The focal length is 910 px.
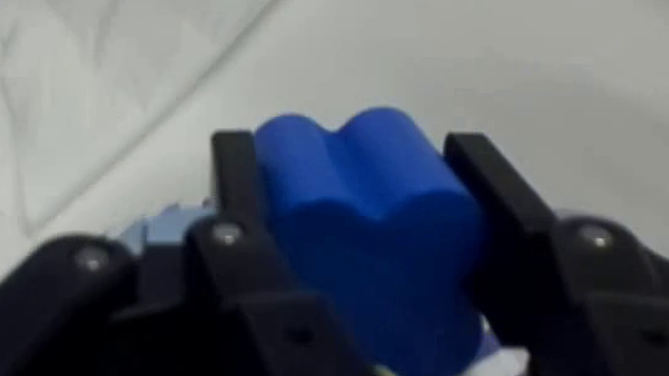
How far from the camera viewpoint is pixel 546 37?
0.889ft

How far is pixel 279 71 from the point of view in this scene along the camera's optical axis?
27.7 centimetres

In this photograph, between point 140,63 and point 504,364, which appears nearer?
point 504,364

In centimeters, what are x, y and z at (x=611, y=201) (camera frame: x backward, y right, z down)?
(-26.3, 7.3, 0.3)

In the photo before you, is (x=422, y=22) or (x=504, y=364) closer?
(x=504, y=364)

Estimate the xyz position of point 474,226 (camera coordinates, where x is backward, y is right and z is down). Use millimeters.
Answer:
(-150, 21, 6)

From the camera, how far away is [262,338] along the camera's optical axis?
9.7 centimetres

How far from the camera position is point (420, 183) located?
5.99 inches

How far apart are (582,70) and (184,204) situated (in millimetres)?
120

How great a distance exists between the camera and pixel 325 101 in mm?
274

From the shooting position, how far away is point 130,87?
10.87 inches

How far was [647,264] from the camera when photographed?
13.0 centimetres

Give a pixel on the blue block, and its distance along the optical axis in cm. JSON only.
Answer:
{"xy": [375, 248], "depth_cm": 15.2}

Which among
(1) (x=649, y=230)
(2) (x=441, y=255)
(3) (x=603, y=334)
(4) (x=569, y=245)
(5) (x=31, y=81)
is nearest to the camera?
(3) (x=603, y=334)

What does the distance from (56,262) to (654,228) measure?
0.188m

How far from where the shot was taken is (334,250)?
0.152 metres

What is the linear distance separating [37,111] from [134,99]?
0.113ft

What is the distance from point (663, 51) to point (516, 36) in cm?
3.8
